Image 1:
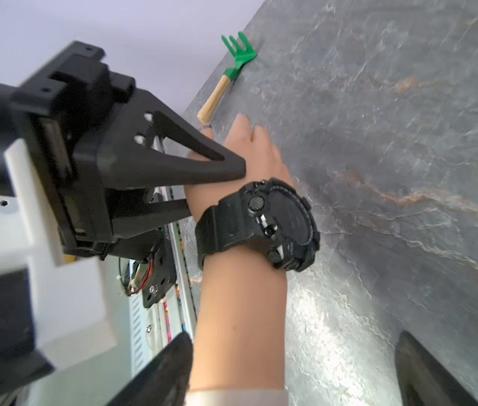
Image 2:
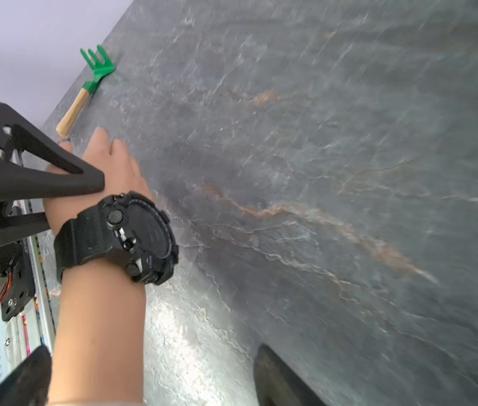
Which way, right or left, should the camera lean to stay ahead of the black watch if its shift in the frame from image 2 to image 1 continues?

right

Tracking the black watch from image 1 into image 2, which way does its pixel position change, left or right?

left

